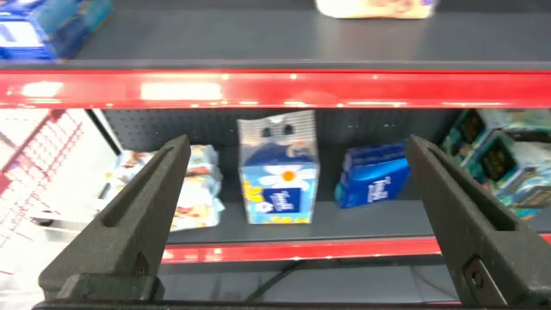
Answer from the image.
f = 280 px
Prompt: Along the optical axis, what's the offset from the shelf at (275,86) to point (371,242)?
(1) 0.977 m
(2) 1.711 m
(3) 0.319 m
(4) 0.558 m
Response: 3

Prompt: Checking: how far is point (298,243) from my camera right now?
(1) 0.219 m
(2) 0.364 m
(3) 0.604 m
Response: 3

Prompt: In this picture, how far from the camera is point (377,89)?
(1) 0.153 m
(2) 0.300 m
Response: 2

Prompt: How far back from the lens is point (460,65)?
(1) 0.505 m
(2) 1.435 m
(3) 0.852 m
(4) 0.300 m
Response: 4

Prompt: Check: point (188,115) nearer than 2 m to camera?
(1) No
(2) Yes
Response: 2

